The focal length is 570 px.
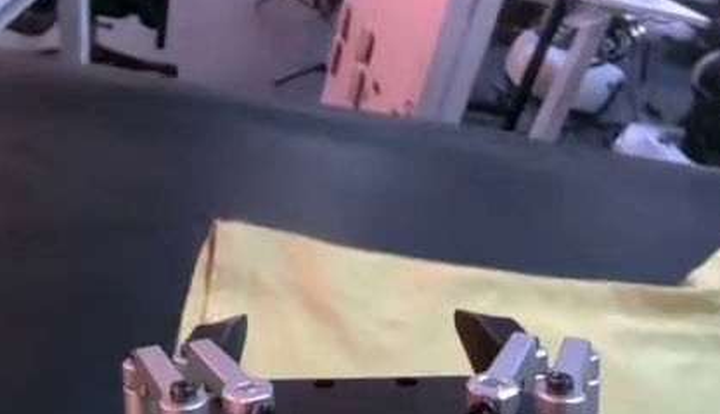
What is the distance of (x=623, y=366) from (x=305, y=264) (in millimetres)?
190

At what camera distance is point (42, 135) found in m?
0.36

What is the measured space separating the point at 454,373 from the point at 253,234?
136 mm

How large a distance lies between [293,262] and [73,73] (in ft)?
0.82

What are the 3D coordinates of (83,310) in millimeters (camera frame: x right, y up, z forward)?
(-131, -49, 264)

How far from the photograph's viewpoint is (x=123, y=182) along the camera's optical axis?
34.4cm

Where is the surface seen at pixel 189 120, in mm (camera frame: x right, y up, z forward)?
(-128, 65, 418)

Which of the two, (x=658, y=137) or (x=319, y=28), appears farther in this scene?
(x=319, y=28)

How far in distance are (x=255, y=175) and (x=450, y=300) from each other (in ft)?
0.51

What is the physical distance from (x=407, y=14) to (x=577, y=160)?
0.84 m

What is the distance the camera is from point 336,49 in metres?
1.82

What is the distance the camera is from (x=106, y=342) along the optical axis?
255mm

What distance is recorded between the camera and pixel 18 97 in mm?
385

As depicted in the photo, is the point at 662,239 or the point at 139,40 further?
the point at 139,40

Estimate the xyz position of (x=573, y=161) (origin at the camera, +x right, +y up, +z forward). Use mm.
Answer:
(195, 42, 531)

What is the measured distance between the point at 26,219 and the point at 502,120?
2.53m

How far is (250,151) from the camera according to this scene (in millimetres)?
407

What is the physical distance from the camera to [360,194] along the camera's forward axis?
400 millimetres

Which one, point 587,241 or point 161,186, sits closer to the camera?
point 161,186

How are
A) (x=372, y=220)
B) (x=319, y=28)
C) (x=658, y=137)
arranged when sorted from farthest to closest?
(x=319, y=28) → (x=658, y=137) → (x=372, y=220)

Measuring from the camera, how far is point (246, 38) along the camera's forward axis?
9.140 feet

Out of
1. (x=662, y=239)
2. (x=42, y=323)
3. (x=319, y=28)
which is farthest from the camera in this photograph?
(x=319, y=28)

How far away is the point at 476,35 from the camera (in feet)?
3.77
